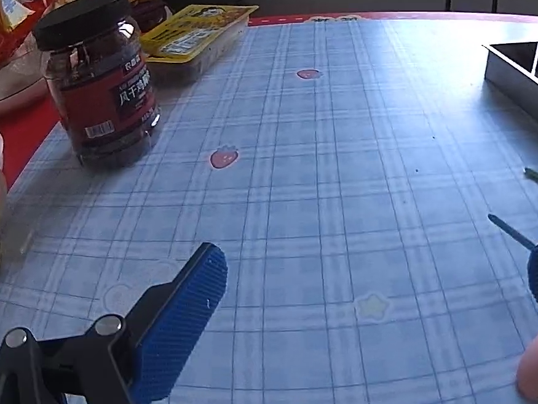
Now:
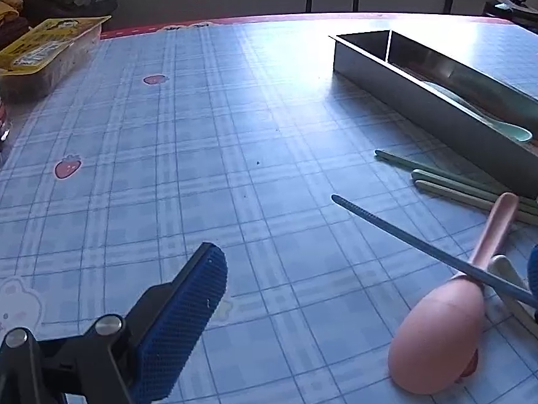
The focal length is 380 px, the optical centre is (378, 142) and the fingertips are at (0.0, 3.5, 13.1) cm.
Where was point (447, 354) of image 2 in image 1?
out of view
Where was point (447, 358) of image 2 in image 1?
out of view
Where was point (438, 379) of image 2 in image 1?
out of view
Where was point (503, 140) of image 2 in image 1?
out of view
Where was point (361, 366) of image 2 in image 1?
[493, 371]
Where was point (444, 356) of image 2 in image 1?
out of view
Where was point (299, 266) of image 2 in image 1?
[451, 274]
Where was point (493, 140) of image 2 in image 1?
out of view
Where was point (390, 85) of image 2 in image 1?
out of view
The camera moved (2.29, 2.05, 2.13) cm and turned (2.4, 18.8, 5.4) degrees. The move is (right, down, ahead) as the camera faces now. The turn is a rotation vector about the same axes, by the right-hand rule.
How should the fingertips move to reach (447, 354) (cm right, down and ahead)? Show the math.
In image 1: out of view, so can't triangulate
Depth by eye ≈ 14.4 cm
Right of the camera ≈ 3.0 cm
Down from the camera ≈ 9.2 cm
Offset = (right, down, depth) - fingertips = (3.0, 9.2, 14.4) - (0.0, 3.5, 13.1) = (3.0, 5.7, 1.3) cm
Between the fingers? no
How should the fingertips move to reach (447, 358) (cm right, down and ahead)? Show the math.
In image 1: out of view, so can't triangulate
Depth by eye ≈ 14.4 cm
Right of the camera ≈ 3.0 cm
Down from the camera ≈ 9.4 cm
Offset = (right, down, depth) - fingertips = (3.0, 9.4, 14.4) - (0.0, 3.5, 13.1) = (3.0, 5.9, 1.3) cm
Between the fingers? no
